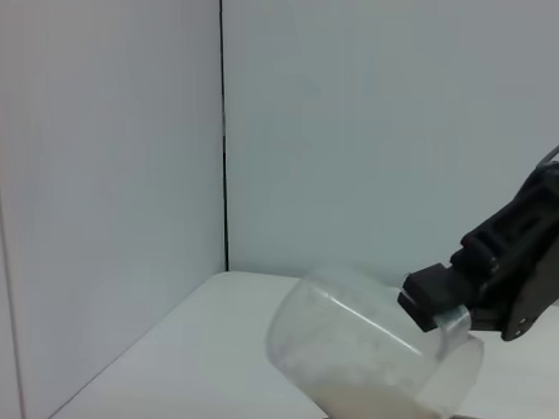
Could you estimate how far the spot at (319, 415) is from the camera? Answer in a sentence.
It's about 60.3 cm away.
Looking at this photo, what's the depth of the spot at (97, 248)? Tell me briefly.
Approximately 63.5 cm.
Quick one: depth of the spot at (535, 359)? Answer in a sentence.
That's 69.4 cm.
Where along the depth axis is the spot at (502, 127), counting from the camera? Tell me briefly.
Roughly 78.6 cm.
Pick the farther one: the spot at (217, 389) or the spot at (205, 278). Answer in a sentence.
The spot at (205, 278) is further.
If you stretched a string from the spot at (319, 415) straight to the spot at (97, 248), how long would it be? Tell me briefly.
Looks like 22.1 cm.
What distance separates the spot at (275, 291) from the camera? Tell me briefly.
Maybe 85.1 cm.
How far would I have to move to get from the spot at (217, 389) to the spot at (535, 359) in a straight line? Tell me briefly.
About 27.6 cm.
